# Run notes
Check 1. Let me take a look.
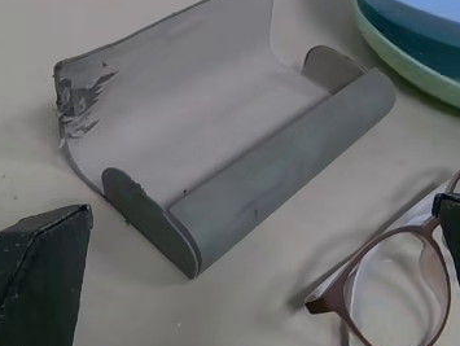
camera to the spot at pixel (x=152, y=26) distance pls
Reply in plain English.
I'd estimate 214 millimetres.
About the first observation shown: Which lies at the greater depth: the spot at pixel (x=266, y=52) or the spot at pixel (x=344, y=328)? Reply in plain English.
Farther: the spot at pixel (x=266, y=52)
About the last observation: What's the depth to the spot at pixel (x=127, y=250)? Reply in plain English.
Depth: 197 millimetres.
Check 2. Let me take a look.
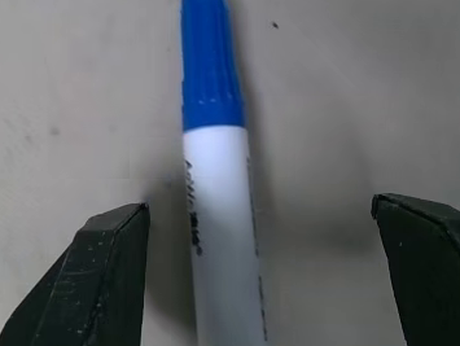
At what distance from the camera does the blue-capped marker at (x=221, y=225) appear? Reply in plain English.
Around 102 millimetres.
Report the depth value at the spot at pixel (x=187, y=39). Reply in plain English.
That's 110 millimetres.
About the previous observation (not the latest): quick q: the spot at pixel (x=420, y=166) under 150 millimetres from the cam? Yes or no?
no
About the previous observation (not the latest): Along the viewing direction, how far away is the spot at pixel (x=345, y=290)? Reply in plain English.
The camera is 196 millimetres from the spot at pixel (x=345, y=290).
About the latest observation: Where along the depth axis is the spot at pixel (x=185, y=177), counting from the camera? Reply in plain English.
The depth is 107 millimetres.
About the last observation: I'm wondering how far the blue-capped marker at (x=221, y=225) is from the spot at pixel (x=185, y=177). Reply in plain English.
The distance is about 13 millimetres.
